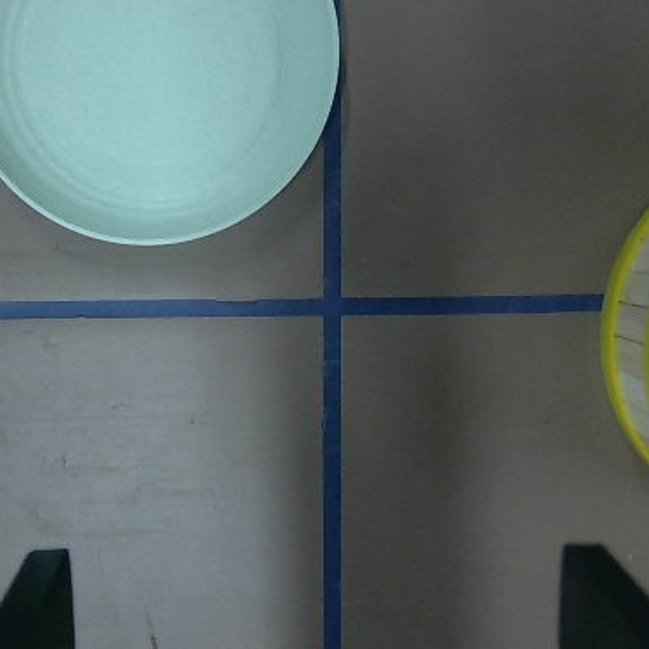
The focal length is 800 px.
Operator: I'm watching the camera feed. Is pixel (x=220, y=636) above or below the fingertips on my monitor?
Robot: below
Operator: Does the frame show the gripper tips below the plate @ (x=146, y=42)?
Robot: yes
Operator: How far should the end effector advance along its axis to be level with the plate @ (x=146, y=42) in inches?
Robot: 11.6
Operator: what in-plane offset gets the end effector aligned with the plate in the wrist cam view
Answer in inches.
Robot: left: 2.7 / up: 6.1
